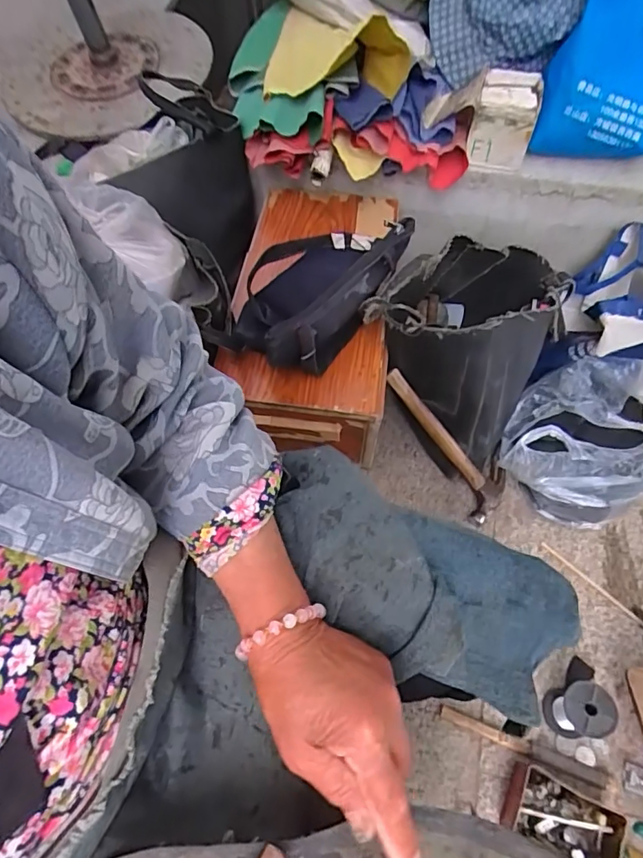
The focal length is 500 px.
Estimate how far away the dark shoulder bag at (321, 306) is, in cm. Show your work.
Edge pixels: (406, 218), (288, 369)
True size ≈ 28.8 cm
Size in the image = √((406 - 288)² + (369 - 218)²) = 192 px
Distance = focal length · true size / size in the image = 500 · 28.8 / 192 = 75.0 cm
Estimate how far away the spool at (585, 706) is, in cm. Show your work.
Edge pixels: (542, 709), (617, 709)
True size ≈ 9.4 cm
Size in the image = 617 - 542 = 75 px
Distance = focal length · true size / size in the image = 500 · 9.4 / 75 = 62.7 cm
